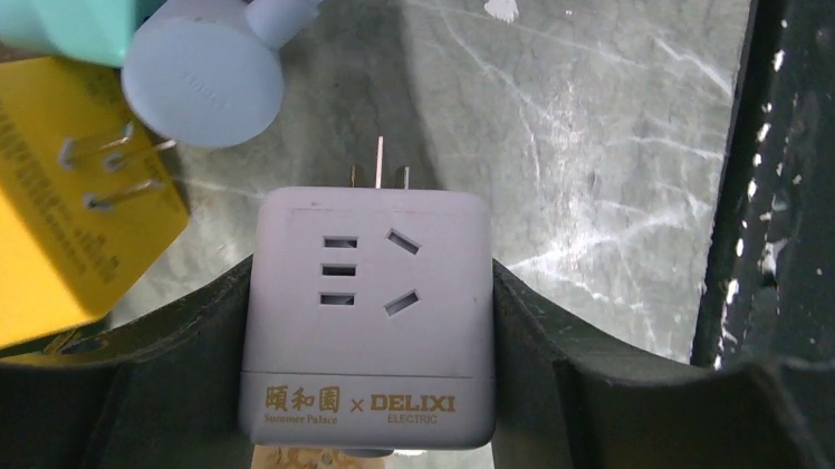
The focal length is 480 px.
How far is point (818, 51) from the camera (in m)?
0.144
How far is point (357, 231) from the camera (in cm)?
10.9
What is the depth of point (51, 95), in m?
0.117
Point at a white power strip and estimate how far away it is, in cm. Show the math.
Position in the image: (370, 380)
Opposite edges: (247, 321), (491, 321)
Size in pixels = 491 - 247 = 244 px
Physical size ≈ 5.3 cm
Distance = focal length * physical size / size in pixels = 480 * 5.3 / 244 = 10.4 cm
